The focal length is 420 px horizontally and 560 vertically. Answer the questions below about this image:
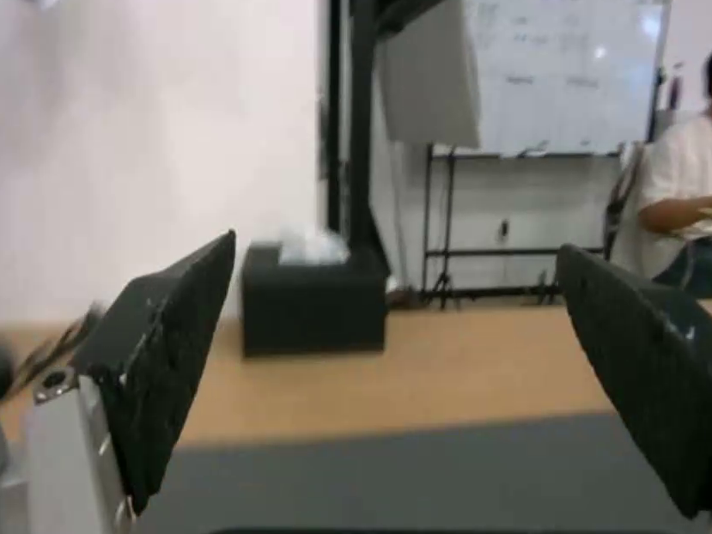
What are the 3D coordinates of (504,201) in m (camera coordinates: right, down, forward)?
(1.132, -0.377, 3.141)

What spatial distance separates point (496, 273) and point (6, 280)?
306.7cm

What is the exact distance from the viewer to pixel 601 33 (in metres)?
2.790

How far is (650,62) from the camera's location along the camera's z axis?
113.14 inches

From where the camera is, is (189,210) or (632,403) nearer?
(632,403)

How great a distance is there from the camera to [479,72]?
9.023 ft

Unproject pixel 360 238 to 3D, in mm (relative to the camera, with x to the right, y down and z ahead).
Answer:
(9, -44, 837)

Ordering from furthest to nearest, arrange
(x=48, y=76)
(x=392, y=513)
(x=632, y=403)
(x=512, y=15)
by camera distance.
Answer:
(x=512, y=15) → (x=48, y=76) → (x=392, y=513) → (x=632, y=403)

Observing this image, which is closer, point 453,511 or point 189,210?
point 453,511

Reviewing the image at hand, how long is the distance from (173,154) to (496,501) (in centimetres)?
56.1

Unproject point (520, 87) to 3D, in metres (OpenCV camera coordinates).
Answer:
(1.126, -0.922, 2.814)

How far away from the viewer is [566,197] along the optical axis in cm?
319.8

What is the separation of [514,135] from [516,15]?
1.920ft

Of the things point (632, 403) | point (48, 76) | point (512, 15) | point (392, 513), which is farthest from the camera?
point (512, 15)

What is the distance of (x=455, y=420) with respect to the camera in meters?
0.487

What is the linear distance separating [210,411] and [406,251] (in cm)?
276.0

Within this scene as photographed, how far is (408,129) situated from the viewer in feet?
6.426

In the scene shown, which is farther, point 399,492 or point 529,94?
point 529,94

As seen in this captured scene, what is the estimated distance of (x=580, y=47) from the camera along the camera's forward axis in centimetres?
279.7

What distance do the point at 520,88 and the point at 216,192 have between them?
268.4 centimetres

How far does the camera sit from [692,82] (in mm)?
2930

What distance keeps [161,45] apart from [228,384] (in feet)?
1.243

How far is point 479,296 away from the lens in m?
3.235
